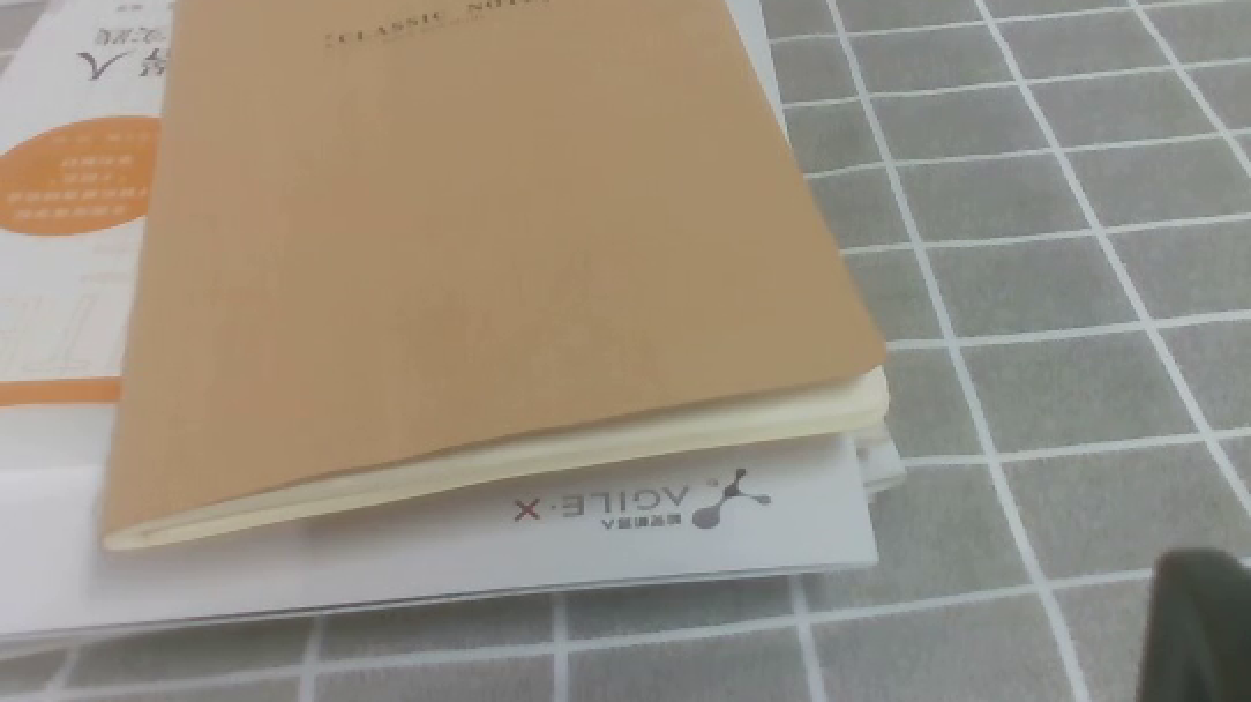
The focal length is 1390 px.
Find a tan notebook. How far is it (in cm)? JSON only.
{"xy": [465, 199], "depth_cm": 29.5}
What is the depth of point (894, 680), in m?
0.259
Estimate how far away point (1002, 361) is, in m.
0.324
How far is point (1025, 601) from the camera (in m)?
0.272
